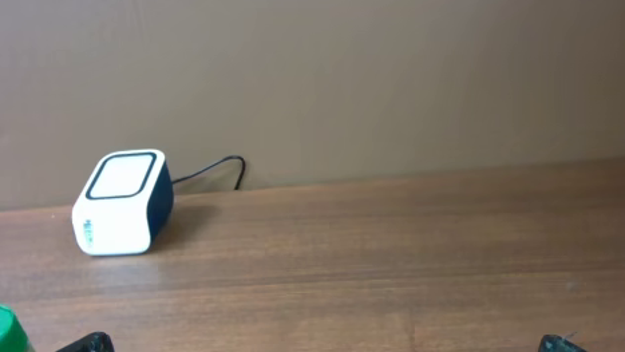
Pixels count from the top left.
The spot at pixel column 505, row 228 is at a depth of 47.3 cm.
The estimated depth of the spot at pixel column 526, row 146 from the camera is 61.3 cm.
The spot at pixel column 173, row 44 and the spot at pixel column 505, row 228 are 46.6 cm apart.
